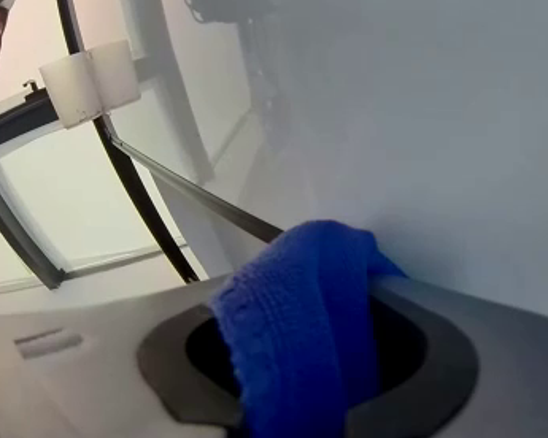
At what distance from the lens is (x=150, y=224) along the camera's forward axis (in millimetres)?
578

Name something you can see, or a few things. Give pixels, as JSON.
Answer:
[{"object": "blue cloth", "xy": [288, 370]}]

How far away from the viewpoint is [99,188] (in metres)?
0.94

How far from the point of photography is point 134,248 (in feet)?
3.93

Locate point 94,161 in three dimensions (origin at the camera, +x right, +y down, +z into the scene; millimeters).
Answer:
(-731, -186, 862)

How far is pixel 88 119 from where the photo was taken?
0.995 feet

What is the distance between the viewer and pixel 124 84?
0.30 m

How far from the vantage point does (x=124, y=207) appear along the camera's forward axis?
1038 millimetres

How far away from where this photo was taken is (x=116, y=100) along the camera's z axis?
12.24 inches

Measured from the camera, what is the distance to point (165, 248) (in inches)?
25.49
